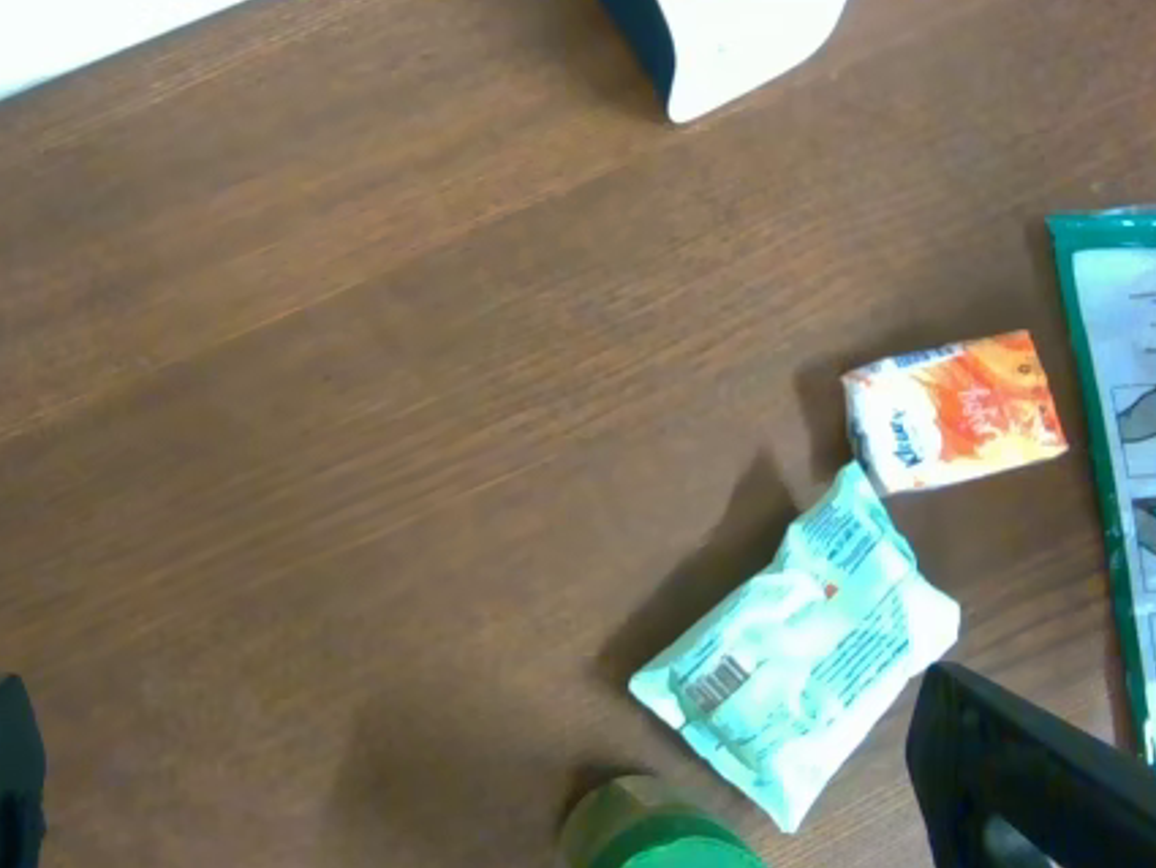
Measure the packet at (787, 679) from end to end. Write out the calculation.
Real size ≈ 11.2 cm
Edges: (707, 760), (913, 554)
Apparent size = √((913 − 707)² + (760 − 554)²) = 291 px
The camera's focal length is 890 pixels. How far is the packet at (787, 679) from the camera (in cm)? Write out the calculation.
Depth = focal length × real size ÷ apparent size = 890 × 11.2 ÷ 291 = 34.3 cm
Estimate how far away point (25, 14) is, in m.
0.37
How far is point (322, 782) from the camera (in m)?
0.35
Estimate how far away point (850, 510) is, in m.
0.35
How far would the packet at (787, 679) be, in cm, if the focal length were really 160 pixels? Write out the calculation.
Depth = focal length × real size ÷ apparent size = 160 × 11.2 ÷ 291 = 6.2 cm
